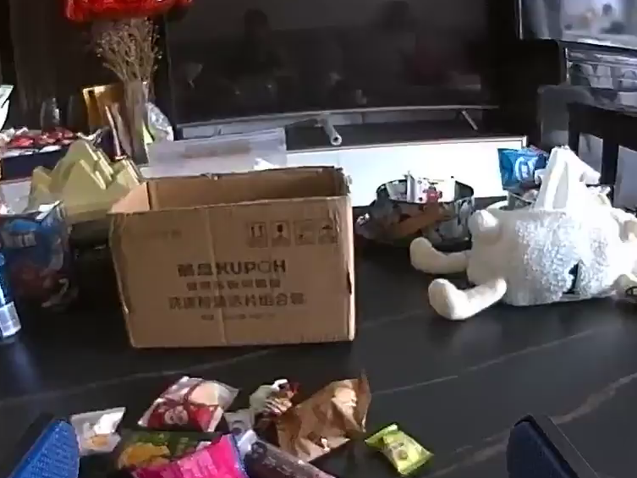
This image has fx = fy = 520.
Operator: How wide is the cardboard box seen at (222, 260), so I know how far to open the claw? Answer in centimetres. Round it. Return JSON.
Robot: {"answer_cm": 23}
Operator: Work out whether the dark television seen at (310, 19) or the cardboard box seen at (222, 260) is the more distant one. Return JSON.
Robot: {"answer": "dark television"}
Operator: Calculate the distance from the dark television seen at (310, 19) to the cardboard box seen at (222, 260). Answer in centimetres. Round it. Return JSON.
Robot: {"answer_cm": 151}
